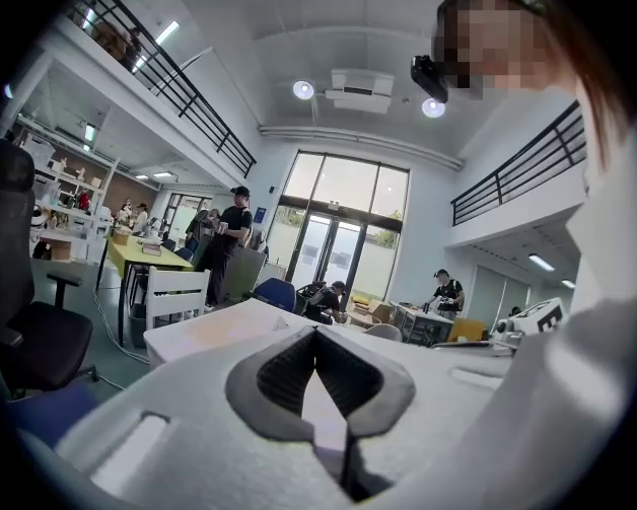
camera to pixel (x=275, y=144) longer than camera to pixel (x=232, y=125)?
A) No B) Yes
B
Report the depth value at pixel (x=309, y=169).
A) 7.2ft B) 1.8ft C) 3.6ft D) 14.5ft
D
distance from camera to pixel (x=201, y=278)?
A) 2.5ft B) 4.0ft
A
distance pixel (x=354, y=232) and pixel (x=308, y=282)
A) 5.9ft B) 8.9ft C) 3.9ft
A
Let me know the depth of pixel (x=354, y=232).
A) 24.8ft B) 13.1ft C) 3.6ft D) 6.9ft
B
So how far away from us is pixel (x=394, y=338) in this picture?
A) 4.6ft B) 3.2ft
B
